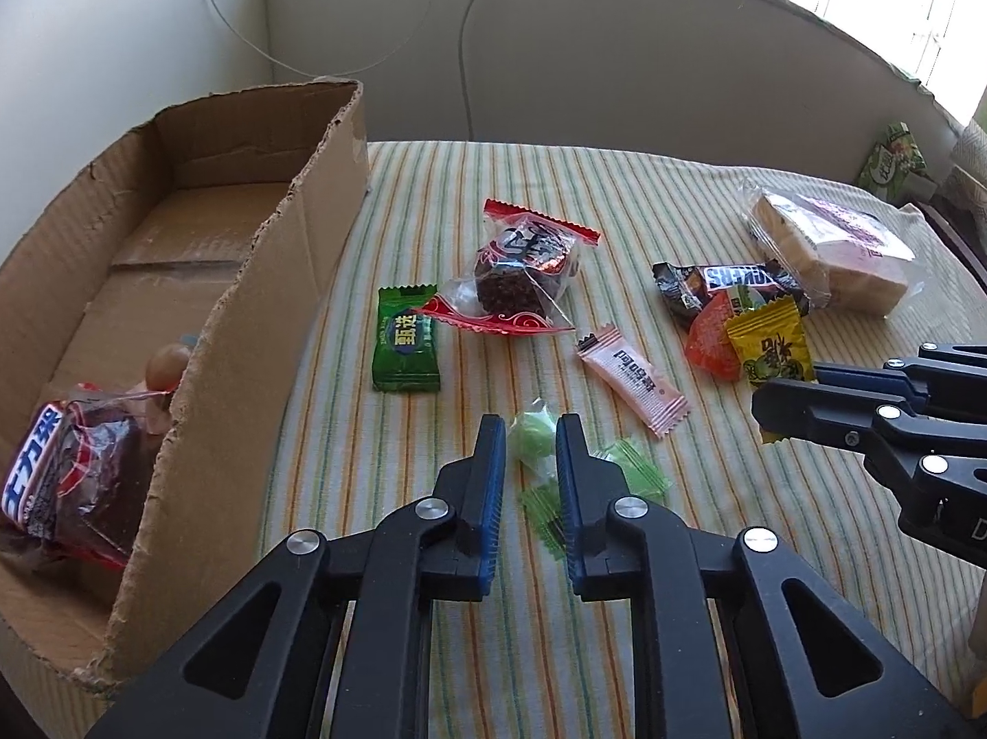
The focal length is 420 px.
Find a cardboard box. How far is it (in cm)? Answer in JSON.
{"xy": [285, 248], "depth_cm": 11.2}
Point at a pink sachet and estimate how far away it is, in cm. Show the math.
Position in the image: (632, 381)
Edges: (589, 333), (677, 423)
Size in the image = √((677 - 589)² + (423 - 333)²) = 126 px
Actual size ≈ 4.9 cm
Depth = focal length · actual size / size in the image = 420 · 4.9 / 126 = 16.3 cm
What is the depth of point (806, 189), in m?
0.300
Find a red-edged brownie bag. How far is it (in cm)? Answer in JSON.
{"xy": [529, 275], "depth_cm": 14.3}
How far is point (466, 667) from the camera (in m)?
0.083
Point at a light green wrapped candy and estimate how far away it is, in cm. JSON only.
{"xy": [534, 451], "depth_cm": 12.5}
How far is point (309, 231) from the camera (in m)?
0.131
